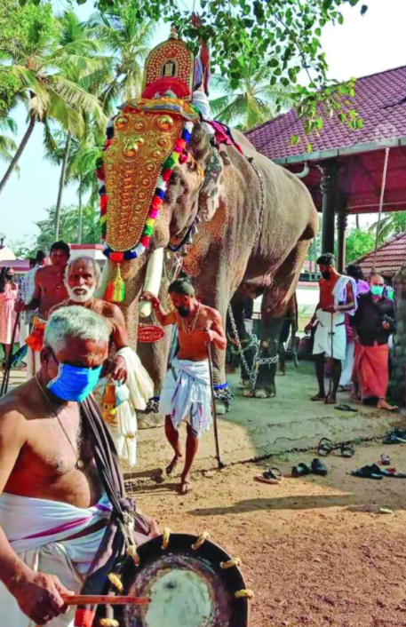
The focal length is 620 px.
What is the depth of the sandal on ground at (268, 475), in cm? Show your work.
Endpoints: (254, 476), (282, 476)
Actual span: about 23.3 cm
Apparent span = 282 - 254 = 28 px
Depth = focal length * actual span / apparent span = 620 * 23.3 / 28 = 515.9 cm
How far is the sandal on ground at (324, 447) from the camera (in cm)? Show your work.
Endpoints: (324, 437), (324, 456)
Actual span: about 18.8 cm
Apparent span = 456 - 437 = 19 px
Depth = focal length * actual span / apparent span = 620 * 18.8 / 19 = 613.5 cm
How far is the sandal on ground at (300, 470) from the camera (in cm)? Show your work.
Endpoints: (291, 471), (311, 471)
Actual span: about 17.2 cm
Apparent span = 311 - 291 = 20 px
Depth = focal length * actual span / apparent span = 620 * 17.2 / 20 = 533.2 cm
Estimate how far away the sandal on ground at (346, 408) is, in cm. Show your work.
Endpoints: (334, 406), (358, 410)
Actual span: about 28.5 cm
Apparent span = sqrt((358 - 334)^2 + (410 - 406)^2) = 24 px
Depth = focal length * actual span / apparent span = 620 * 28.5 / 24 = 736.2 cm
